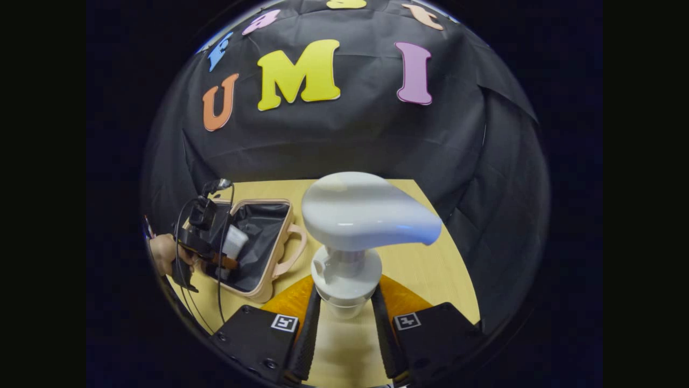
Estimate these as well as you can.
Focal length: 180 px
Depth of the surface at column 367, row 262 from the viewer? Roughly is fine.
10cm
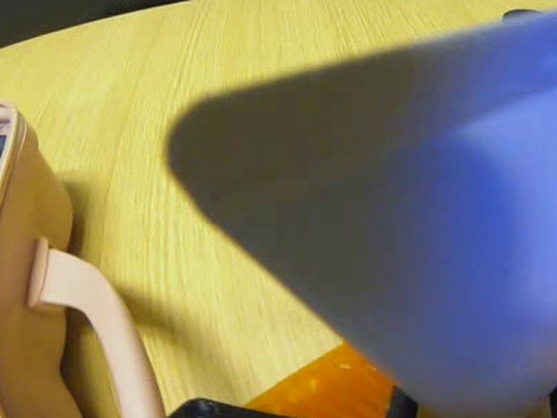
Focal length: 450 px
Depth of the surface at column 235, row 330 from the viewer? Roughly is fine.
20cm
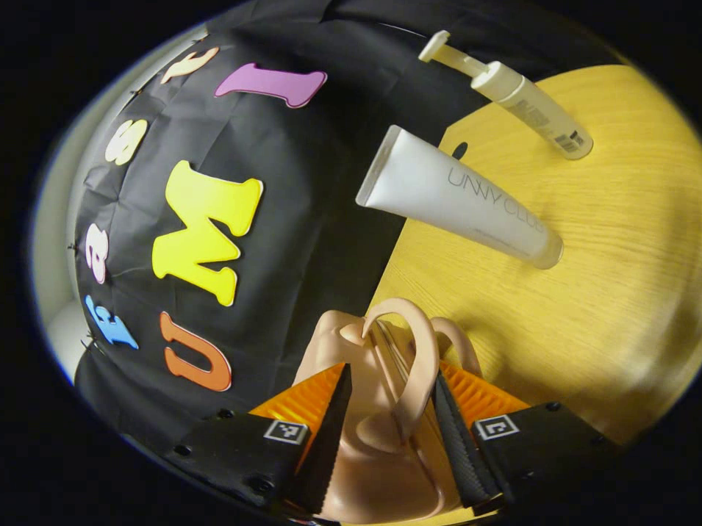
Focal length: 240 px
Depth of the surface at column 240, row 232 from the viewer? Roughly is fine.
48cm
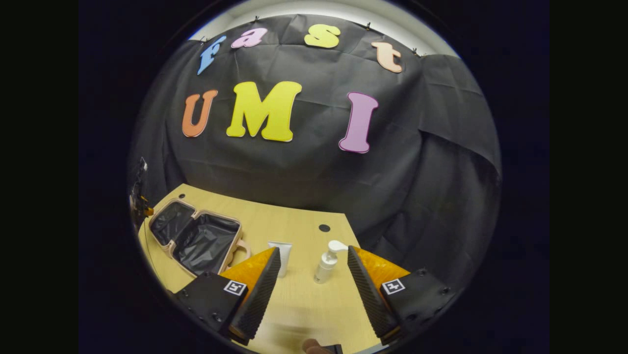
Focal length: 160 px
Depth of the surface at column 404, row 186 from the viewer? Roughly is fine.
85cm
